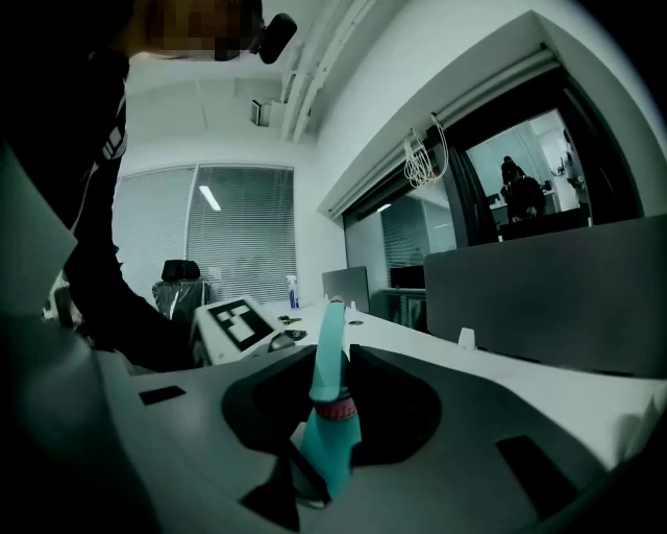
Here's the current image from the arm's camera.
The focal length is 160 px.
What's the distance to the spot at (243, 290) from the camera position? Reply in plain English. Answer: 1.44 m.
Estimate depth: the spot at (250, 354). Reply in plain English. Answer: Somewhere near 0.11 m.
Estimate the depth separation of the spot at (305, 275) relative to the spot at (405, 200). Reply in plain English. Answer: The spot at (305, 275) is farther by 0.33 m.
How far from the spot at (405, 200) is the spot at (373, 243)? Reply in plain English. Answer: Roughly 0.65 m.
How far is the spot at (380, 244) from me, looking through this camera? Reply in plain English. Answer: It's 1.86 m away.
For this image, is the camera closer to the spot at (231, 247) or not, when compared with the spot at (373, 243)? Answer: Yes.
Distance between the spot at (250, 354) and the spot at (305, 275) please
Reply in plain English. Answer: Approximately 1.58 m.
